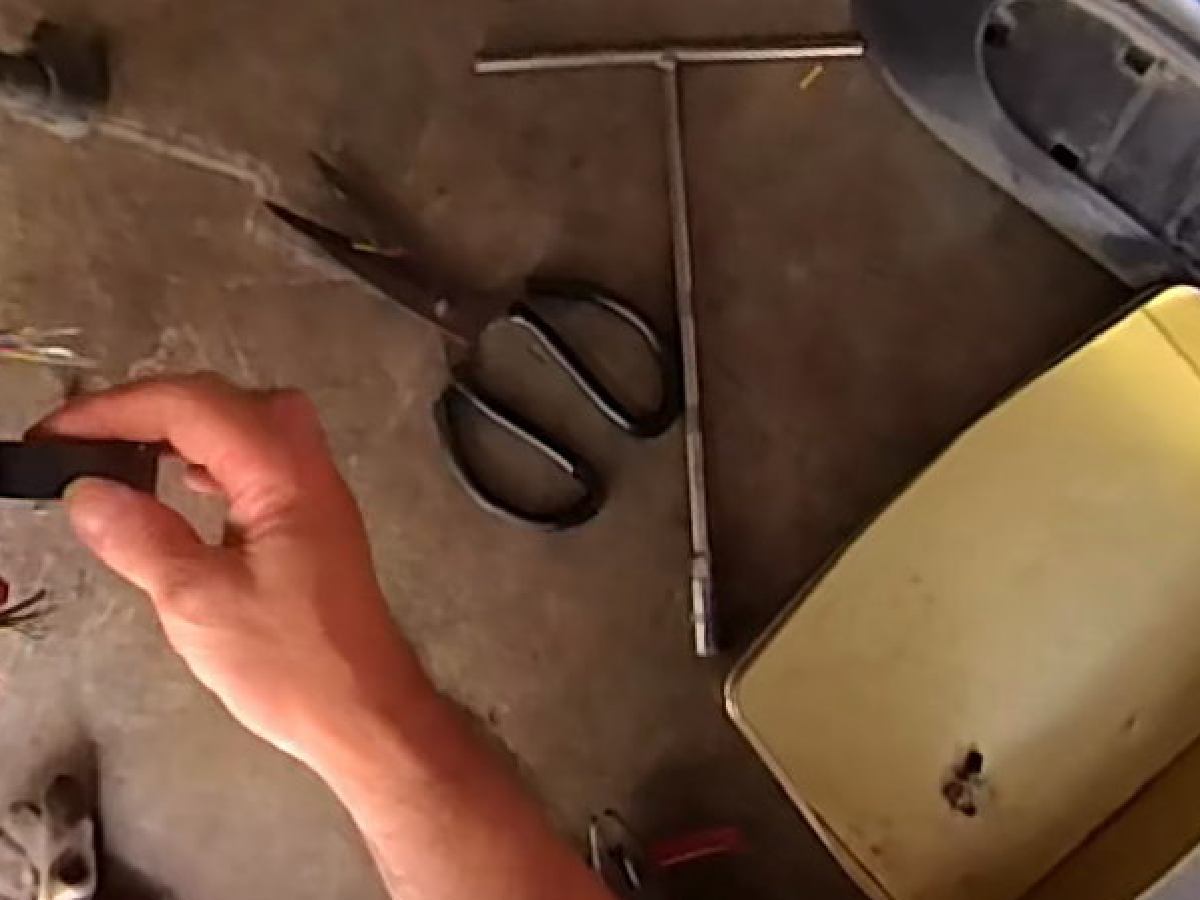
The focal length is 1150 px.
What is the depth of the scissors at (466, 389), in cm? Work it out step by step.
Edges: (265, 202), (607, 493)
Actual size across the view ≈ 22.0 cm
Size in the image = sqrt((607 - 265)^2 + (493 - 202)^2) = 449 px
Distance from the camera = focal length * actual size / size in the image = 1150 * 22.0 / 449 = 56.3 cm
